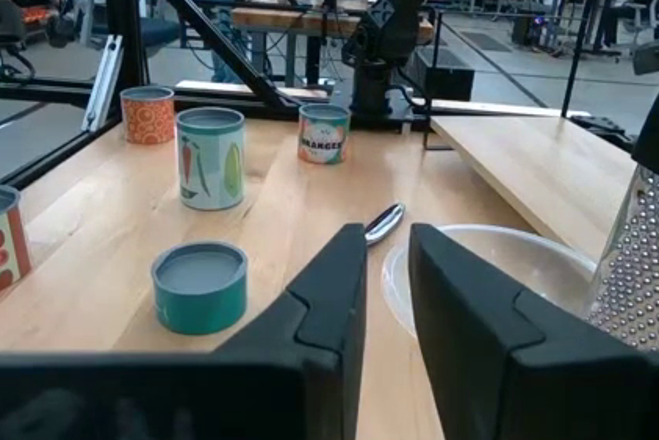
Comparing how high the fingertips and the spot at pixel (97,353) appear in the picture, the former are higher.
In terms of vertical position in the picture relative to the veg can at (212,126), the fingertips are further down.
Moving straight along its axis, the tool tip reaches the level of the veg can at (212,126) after 15.1 inches.
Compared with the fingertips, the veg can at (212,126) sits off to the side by 5.5 inches left.
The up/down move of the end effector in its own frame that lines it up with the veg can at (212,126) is 3.2 inches down.
